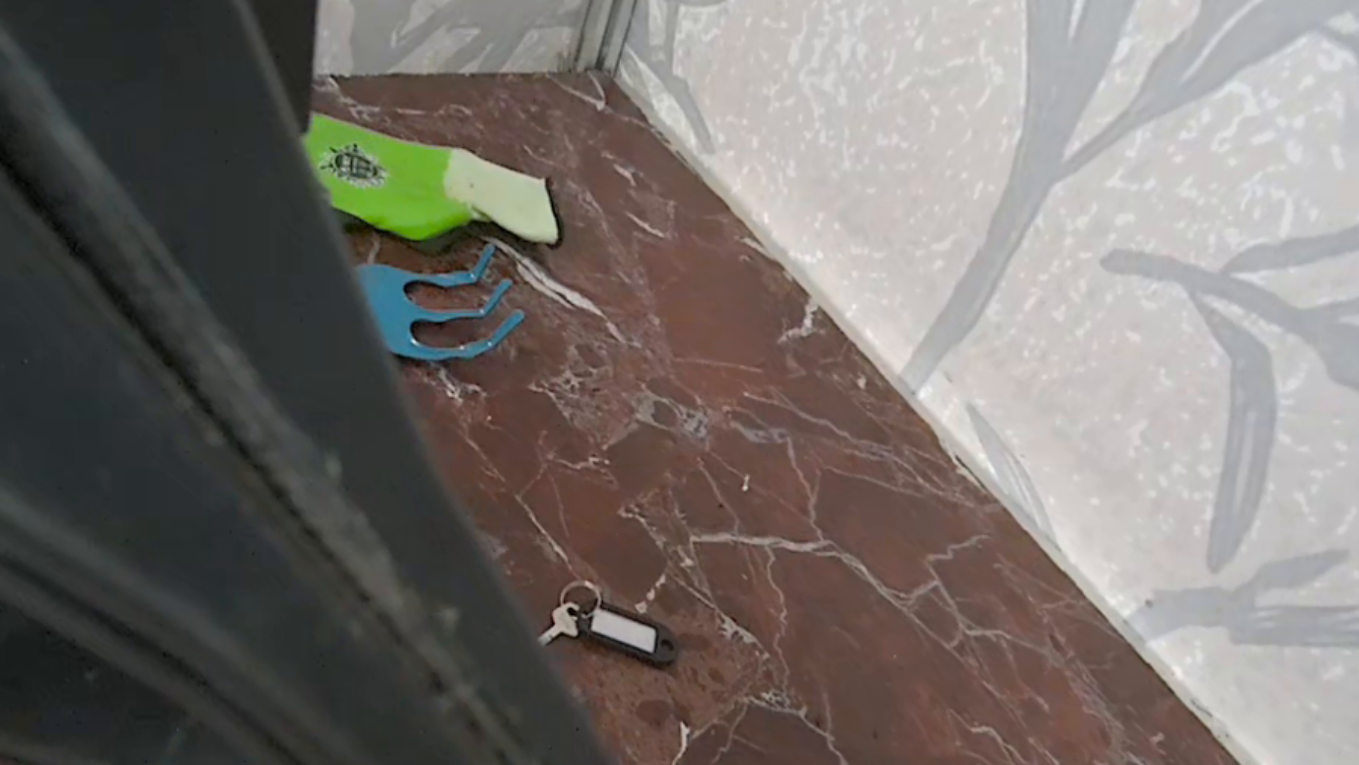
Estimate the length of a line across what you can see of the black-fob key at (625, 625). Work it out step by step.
Real span ≈ 5.5 cm
Opposite edges: (552, 611), (671, 635)
Span in the image = sqrt((671 - 552)^2 + (635 - 611)^2) = 121 px
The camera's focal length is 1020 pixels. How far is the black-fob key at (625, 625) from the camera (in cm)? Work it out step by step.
Distance = focal length * real span / span in the image = 1020 * 5.5 / 121 = 46.4 cm
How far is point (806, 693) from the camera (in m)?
0.474
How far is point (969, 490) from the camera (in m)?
0.610
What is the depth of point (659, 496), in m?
0.531
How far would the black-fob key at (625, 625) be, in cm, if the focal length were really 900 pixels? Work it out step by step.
Distance = focal length * real span / span in the image = 900 * 5.5 / 121 = 40.9 cm
